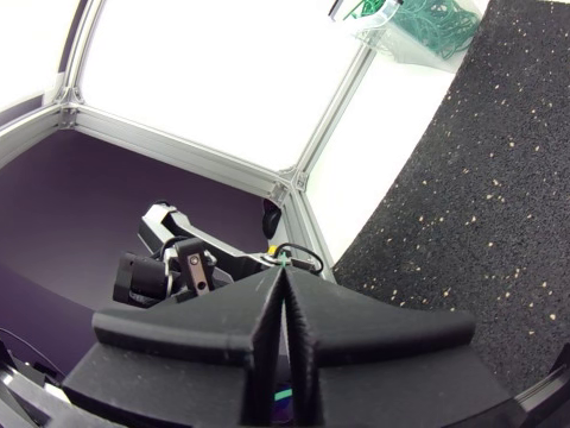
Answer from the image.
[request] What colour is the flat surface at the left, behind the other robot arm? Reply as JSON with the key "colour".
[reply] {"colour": "purple"}
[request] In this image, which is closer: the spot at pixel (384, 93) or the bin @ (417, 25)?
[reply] bin @ (417, 25)
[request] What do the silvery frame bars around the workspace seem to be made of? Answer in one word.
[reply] Aluminium
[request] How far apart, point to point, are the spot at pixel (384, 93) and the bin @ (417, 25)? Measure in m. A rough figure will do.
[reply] 0.24
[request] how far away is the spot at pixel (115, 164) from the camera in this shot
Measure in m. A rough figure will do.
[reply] 1.51
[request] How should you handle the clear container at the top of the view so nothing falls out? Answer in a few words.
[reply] Keep it upright and move slowly.
